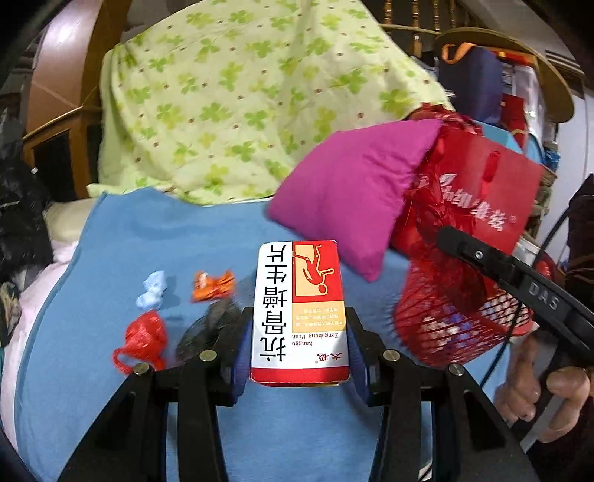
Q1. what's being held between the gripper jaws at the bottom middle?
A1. a red and white box with chinese writing

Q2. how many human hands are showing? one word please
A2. one

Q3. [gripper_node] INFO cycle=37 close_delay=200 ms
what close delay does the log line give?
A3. 200 ms

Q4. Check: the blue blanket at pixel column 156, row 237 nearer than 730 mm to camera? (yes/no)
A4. yes

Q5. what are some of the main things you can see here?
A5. a medicine box, pillow, basket, bags and blue sheet

